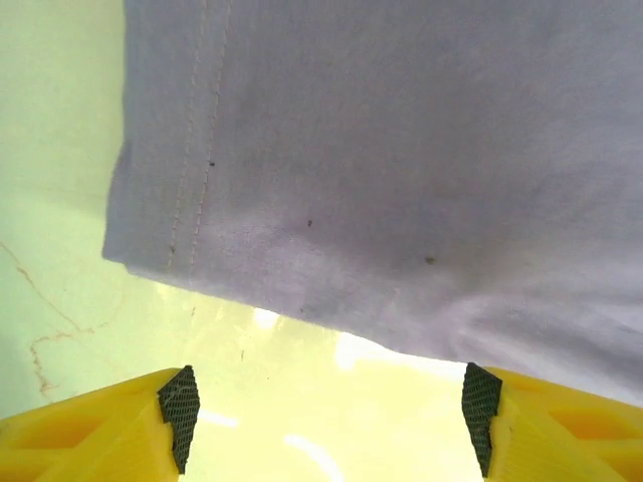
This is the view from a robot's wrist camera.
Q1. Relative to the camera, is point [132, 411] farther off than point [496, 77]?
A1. no

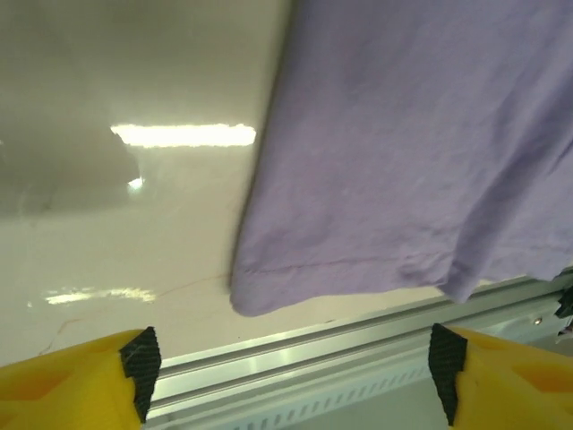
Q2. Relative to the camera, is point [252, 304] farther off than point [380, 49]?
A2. yes

